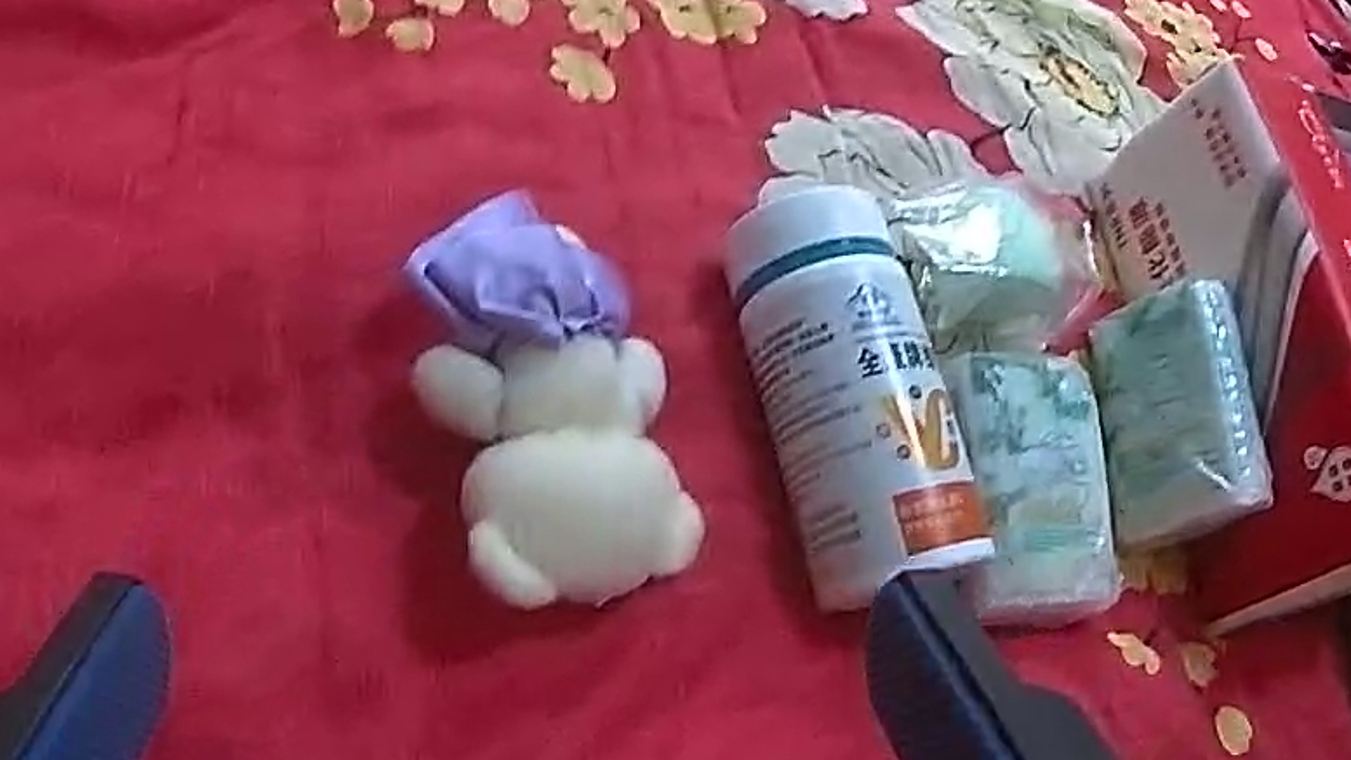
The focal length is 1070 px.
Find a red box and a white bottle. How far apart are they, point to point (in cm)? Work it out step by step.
Red box: at (1235, 186), depth ≈ 29.9 cm
White bottle: at (830, 319), depth ≈ 26.8 cm
Difference across the image ≈ 16.4 cm
Depth difference = 29.9 − 26.8 = 3.1 cm
Straight-line distance = √(difference across the image² + depth difference²) = √(16.4² + 3.1²) = 16.7 cm
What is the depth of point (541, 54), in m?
0.340
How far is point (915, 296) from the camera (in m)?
0.281
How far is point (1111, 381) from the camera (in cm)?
31.2
